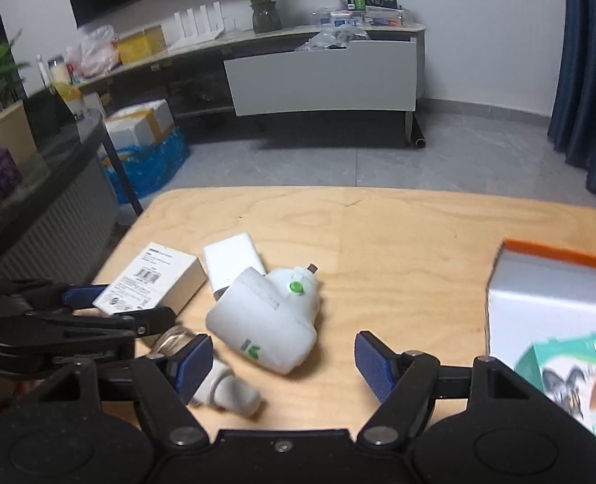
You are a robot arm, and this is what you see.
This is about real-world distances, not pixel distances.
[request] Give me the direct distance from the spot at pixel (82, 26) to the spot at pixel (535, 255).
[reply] About 197.6 cm apart.
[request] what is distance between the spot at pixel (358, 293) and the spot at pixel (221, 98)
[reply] Best guess: 116.7 cm.
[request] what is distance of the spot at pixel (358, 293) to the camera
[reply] It's 23.2 cm away.
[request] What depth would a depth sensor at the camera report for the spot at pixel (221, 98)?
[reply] Approximately 118.0 cm.
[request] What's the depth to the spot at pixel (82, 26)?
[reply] 118.8 cm from the camera.
